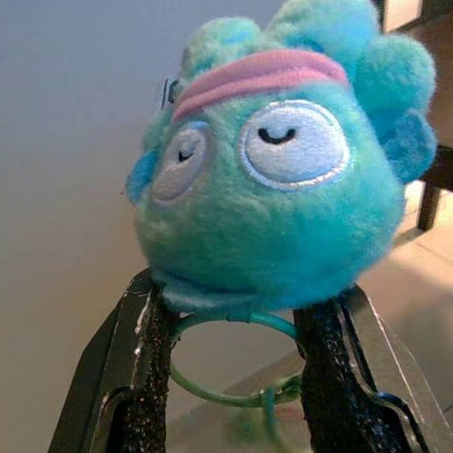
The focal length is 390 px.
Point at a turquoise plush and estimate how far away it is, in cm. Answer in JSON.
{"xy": [243, 241], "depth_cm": 7.4}
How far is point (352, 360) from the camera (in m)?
0.072
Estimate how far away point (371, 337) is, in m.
0.074
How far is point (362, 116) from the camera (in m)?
0.087
